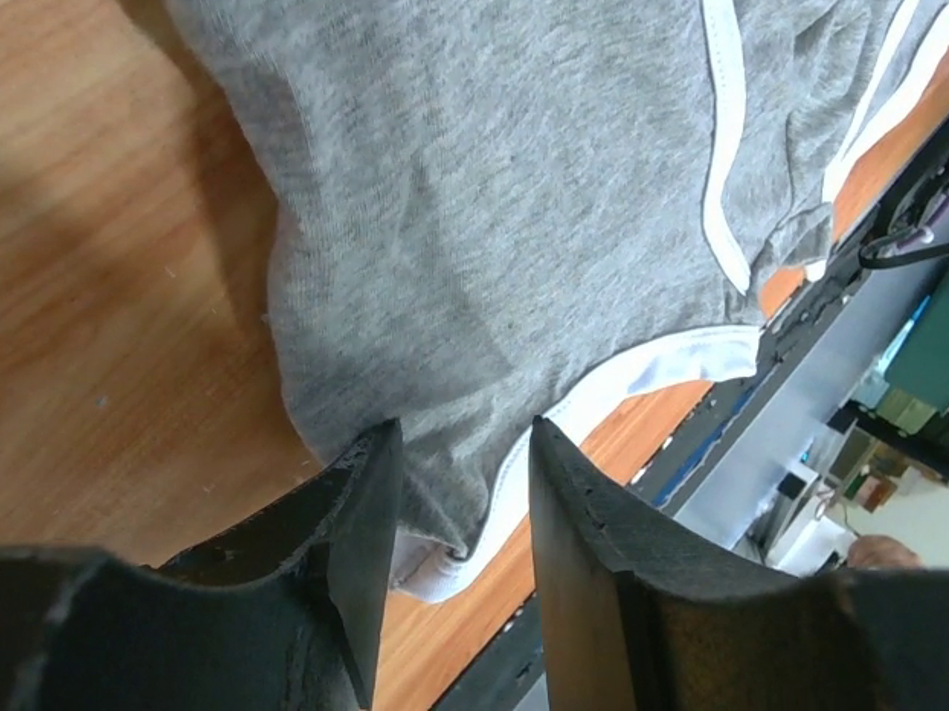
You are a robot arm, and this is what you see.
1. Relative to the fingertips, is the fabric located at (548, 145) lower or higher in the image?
In the image, the fabric located at (548, 145) appears higher than the fingertips.
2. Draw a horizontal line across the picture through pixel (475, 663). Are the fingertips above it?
Yes.
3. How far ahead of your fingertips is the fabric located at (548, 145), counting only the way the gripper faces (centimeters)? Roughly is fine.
In the gripper's forward direction, the gap from the tips to the fabric located at (548, 145) measures 4 cm.
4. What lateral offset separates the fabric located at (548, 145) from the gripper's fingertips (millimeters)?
Seen from the wrist camera, the fabric located at (548, 145) is offset from the fingertips by 18 mm to the right.
